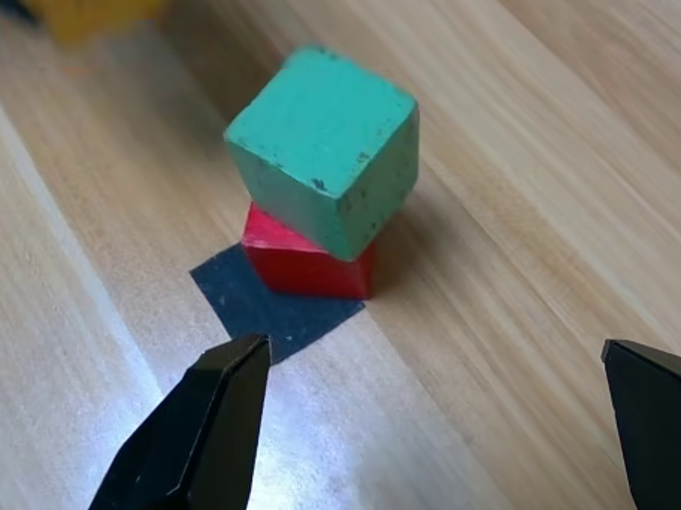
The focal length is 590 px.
Q: If the camera were pointing due north, would the green block seen at 324,146 be west or east of the yellow block seen at 82,5?
Options: west | east
A: east
Q: Swiping on a touchscreen showing this image from the yellow block seen at 82,5 straight over to the green block seen at 324,146, would the swipe go left or right?
Options: right | left
A: right
Q: In a NumPy image array indexed as img[row, col] with row 0 at the top, is the row index of the green block seen at 324,146 smaller than that of the red block seen at 287,261?
Options: no | yes
A: yes
